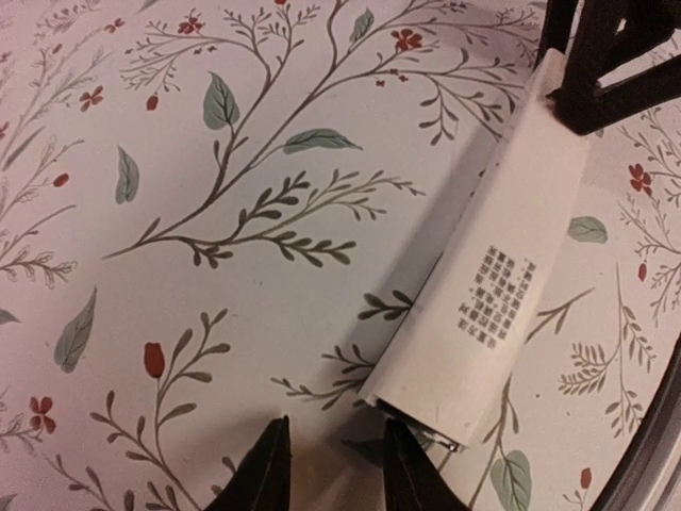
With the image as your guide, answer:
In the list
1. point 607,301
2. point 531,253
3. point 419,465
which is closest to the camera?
point 419,465

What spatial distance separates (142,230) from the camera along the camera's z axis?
4.40 inches

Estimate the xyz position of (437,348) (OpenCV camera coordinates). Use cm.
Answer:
(2.4, 2.3, 8.1)

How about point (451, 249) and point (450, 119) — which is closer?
point (451, 249)

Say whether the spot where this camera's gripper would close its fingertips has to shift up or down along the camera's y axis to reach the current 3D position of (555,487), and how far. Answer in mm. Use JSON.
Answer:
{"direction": "down", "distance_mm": 31}

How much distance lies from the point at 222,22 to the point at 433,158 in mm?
117

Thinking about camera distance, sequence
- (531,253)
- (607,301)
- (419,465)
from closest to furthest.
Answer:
(419,465)
(531,253)
(607,301)

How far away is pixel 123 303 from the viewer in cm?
10.4

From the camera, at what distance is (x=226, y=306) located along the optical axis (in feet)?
0.349

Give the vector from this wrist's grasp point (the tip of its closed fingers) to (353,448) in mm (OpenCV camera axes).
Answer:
(4, 6, 2)

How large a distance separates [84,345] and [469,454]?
0.427ft

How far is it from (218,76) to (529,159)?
0.121m

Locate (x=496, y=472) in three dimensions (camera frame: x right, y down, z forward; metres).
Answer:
(0.051, 0.071, 0.094)

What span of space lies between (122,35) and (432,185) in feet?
0.551

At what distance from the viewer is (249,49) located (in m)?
0.138

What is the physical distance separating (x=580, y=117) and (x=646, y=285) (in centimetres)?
7.9

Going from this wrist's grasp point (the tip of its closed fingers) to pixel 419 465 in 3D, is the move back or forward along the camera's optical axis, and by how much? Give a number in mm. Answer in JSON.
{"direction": "back", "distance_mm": 26}

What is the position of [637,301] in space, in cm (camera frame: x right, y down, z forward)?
(12.4, 2.1, 11.4)

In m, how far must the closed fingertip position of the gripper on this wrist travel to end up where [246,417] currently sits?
0.027

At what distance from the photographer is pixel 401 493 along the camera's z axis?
70 millimetres

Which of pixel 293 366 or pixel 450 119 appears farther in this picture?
pixel 450 119

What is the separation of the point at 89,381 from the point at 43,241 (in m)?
0.058

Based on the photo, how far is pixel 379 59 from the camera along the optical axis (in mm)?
139

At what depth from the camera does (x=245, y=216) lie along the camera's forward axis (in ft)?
0.378

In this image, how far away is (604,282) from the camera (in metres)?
0.115

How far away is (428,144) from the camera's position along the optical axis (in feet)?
0.417
